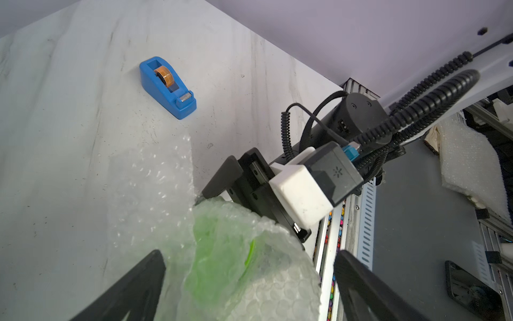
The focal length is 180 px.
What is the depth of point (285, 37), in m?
0.620
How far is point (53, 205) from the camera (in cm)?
26.2
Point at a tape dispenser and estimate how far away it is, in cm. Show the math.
Location: (157, 90)
Edge pixels: (154, 98), (179, 77)
Span in the image = √((179 - 154)² + (98 - 77)²) = 33 px
Real span ≈ 6.5 cm
Depth = focal length · real span / span in the image = 180 · 6.5 / 33 = 35.5 cm
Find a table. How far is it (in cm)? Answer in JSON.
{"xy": [69, 125], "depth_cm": 31.0}
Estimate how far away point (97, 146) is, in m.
0.311
